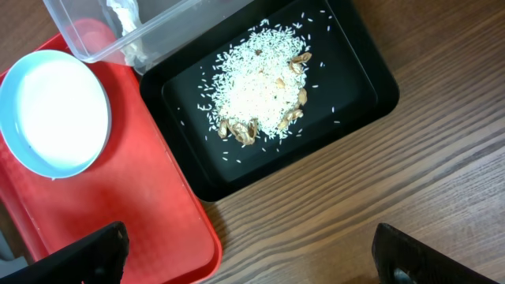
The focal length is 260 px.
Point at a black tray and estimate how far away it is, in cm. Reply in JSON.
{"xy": [357, 90], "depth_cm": 31.8}
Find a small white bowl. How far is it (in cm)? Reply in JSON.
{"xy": [55, 106], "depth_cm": 38.5}
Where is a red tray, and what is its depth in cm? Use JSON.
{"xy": [132, 189], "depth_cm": 38.2}
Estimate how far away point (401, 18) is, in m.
0.306
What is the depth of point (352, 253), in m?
0.342
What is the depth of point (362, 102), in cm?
31.9
